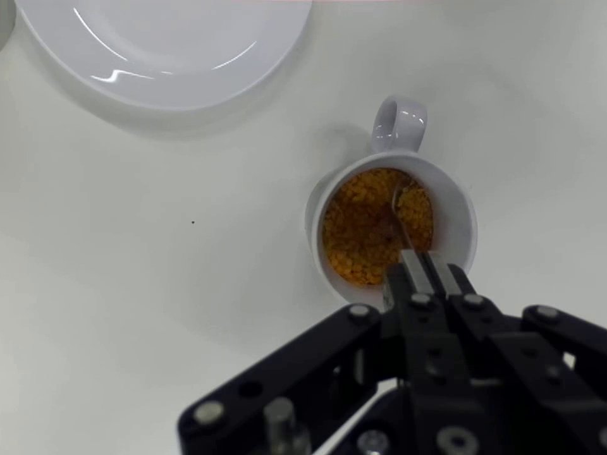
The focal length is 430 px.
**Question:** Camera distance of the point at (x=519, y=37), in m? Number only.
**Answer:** 0.308

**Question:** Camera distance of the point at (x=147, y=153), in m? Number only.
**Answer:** 0.309

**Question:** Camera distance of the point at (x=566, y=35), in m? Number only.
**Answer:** 0.309

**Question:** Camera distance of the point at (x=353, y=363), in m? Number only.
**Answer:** 0.109

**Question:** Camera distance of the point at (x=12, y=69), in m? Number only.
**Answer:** 0.300

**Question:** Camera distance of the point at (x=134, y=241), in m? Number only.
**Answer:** 0.315

